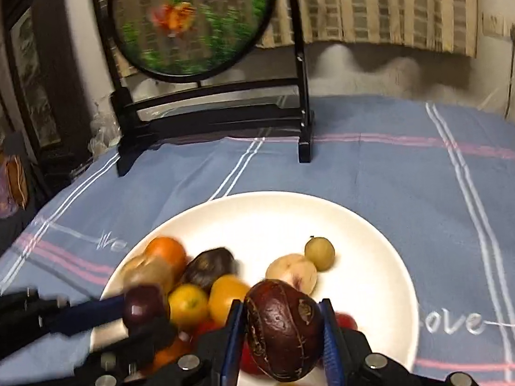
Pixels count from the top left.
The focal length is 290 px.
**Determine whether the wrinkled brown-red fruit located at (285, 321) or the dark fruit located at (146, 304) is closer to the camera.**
The wrinkled brown-red fruit

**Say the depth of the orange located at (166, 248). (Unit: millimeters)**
About 229 millimeters

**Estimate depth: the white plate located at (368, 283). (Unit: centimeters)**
About 21.8 centimeters

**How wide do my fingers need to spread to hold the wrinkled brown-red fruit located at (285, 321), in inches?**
About 1.1 inches

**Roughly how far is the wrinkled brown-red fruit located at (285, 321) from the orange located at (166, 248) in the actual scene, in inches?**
About 6.5 inches

